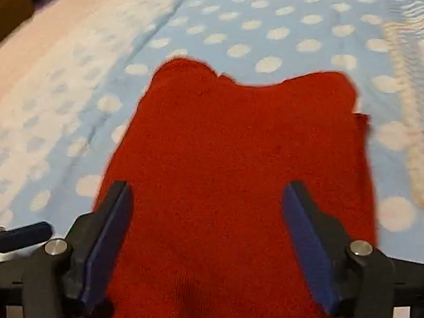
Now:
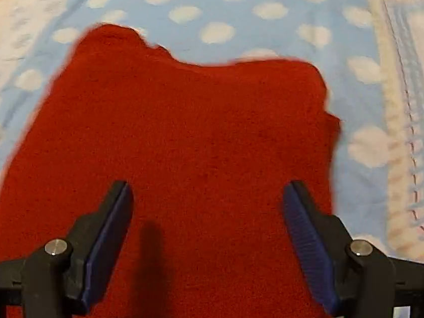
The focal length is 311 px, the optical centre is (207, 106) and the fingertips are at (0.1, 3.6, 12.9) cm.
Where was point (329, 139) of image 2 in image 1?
[361, 130]
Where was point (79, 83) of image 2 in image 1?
[161, 102]
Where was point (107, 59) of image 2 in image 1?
[183, 82]
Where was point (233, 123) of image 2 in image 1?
[285, 129]
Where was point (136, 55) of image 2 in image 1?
[206, 79]
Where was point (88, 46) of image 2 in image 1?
[166, 73]
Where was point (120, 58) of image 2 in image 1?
[194, 81]
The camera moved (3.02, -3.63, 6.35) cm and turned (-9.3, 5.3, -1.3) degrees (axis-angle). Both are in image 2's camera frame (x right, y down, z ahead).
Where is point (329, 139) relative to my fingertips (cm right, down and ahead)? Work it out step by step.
Match in image 1: (361, 130)
Lens distortion: noticeable, but triangulation still works here
Corrected for the turn = (361, 130) rotated by (9.3, -5.3, 1.3) degrees = (327, 82)
Shift in y = 82 − 139 = -57 px
Pixels from centre = 82 − 106 = -24 px
Depth = (focal length × move down − pixels from centre × move ahead) ÷ shift = (311 × (-3.63) − (-24) × 6.35) ÷ (-57) = (-1128.93 − (-152.4)) ÷ (-57) = -976.53 ÷ (-57) = 17.1 cm
Right of the camera ≈ 7.2 cm
Down from the camera ≈ 1.9 cm
Offset = (right, down, depth) − fingertips = (7.2, 1.9, 17.1) − (0.1, 3.6, 12.9) = (7.1, -1.7, 4.2) cm
Is that point where the fingertips would close? no
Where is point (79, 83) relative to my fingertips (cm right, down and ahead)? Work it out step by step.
Match in image 1: (161, 102)
Lens distortion: too large to triangulate
Depth by eye ≈ 21.1 cm
Right of the camera ≈ -9.2 cm
Down from the camera ≈ -1.7 cm
Offset = (right, down, depth) − fingertips = (-9.2, -1.7, 21.1) − (0.1, 3.6, 12.9) = (-9.3, -5.3, 8.2) cm
Is that point where the fingertips would close? no
